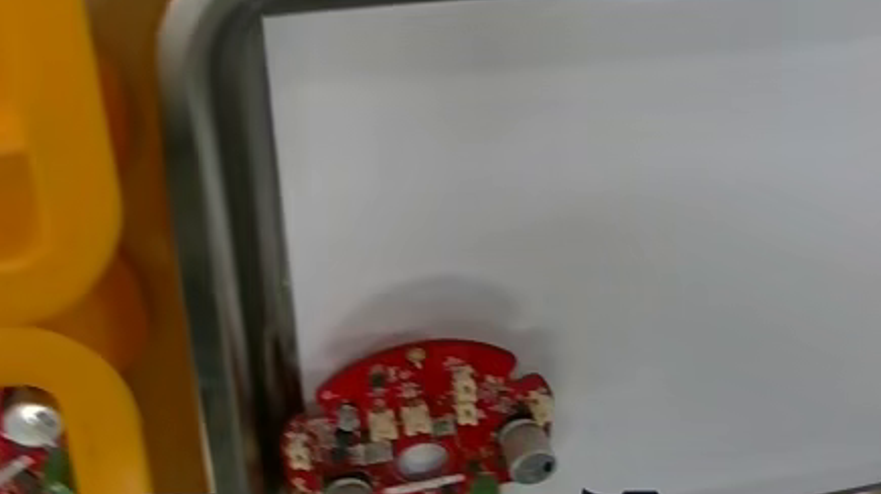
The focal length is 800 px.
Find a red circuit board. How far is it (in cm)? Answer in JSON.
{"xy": [389, 422], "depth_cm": 25.5}
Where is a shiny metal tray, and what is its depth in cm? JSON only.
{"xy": [221, 152], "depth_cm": 22.0}
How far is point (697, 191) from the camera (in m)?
0.267
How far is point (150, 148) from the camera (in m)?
0.227
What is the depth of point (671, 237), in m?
0.270
